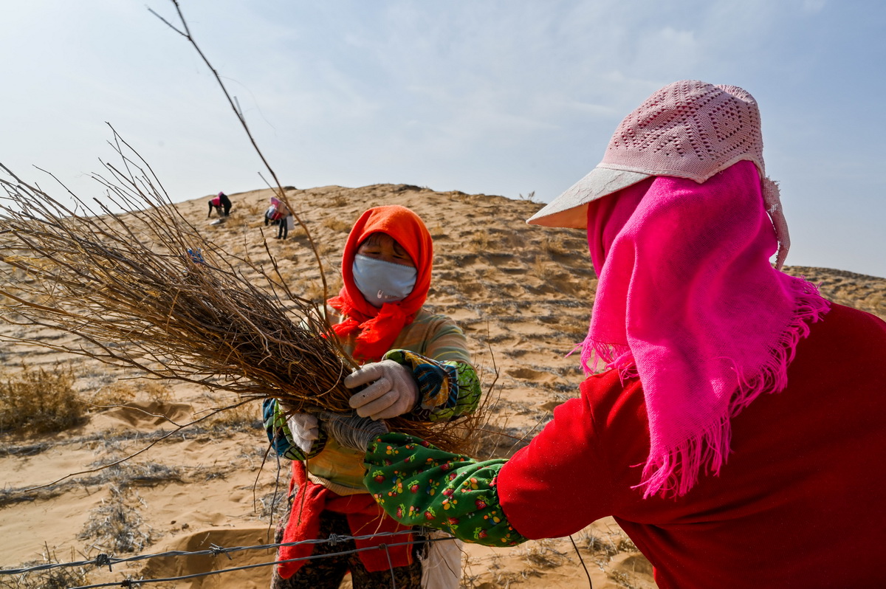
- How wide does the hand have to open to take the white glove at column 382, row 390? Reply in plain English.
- Just about 117 mm.
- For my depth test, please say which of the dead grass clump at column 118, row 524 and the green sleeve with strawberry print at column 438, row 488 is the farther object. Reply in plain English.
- The farther one is the dead grass clump.
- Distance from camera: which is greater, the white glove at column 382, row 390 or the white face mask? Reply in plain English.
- the white face mask
